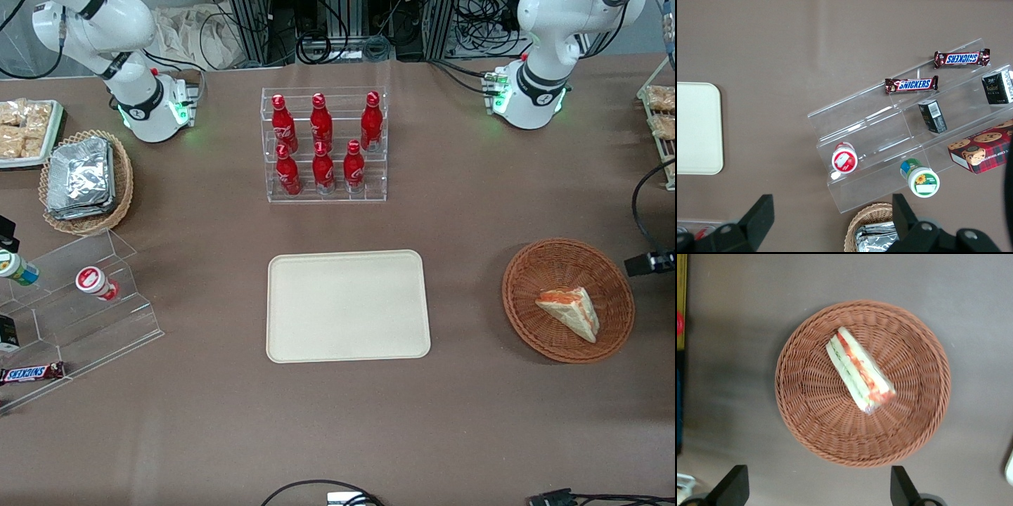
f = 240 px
How distant is the basket at (x=807, y=407) from pixel (x=932, y=266)?
a. 33 cm
b. 58 cm
=> a
How distant is pixel (x=758, y=470) from pixel (x=731, y=475)?
a. 111 cm
b. 71 cm
c. 29 cm
d. 45 cm
=> d
How distant is pixel (x=1000, y=369) from pixel (x=825, y=390)?
a. 14 cm
b. 48 cm
c. 32 cm
d. 21 cm
=> c
How distant is pixel (x=947, y=349) from pixel (x=821, y=462)?
a. 16 cm
b. 34 cm
=> b
Camera distance of pixel (x=947, y=349)?
a. 21 cm
b. 43 cm
c. 30 cm
d. 62 cm
=> b
Measured from the camera, is the basket at (x=807, y=407) farther than pixel (x=731, y=475)?
a. Yes
b. No
=> a
Which of pixel (x=758, y=470) or pixel (x=825, y=390) is the shorter distance from the camera?
a. pixel (x=758, y=470)
b. pixel (x=825, y=390)
=> b
Guess how far pixel (x=932, y=266) is from the lens.
a. 19 cm
b. 40 cm
c. 85 cm
=> b
